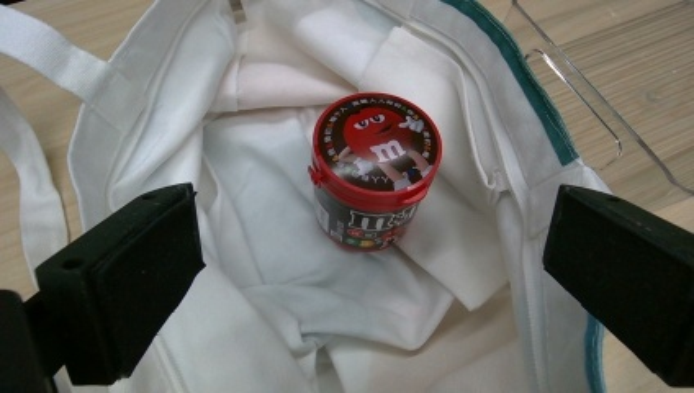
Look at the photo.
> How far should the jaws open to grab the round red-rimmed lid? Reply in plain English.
Side to side, the width of the round red-rimmed lid is about 62 mm.
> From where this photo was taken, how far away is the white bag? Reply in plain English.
The white bag has a depth from the camera of 198 mm.
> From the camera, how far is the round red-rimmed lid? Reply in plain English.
The estimated depth of the round red-rimmed lid from the camera is 173 mm.
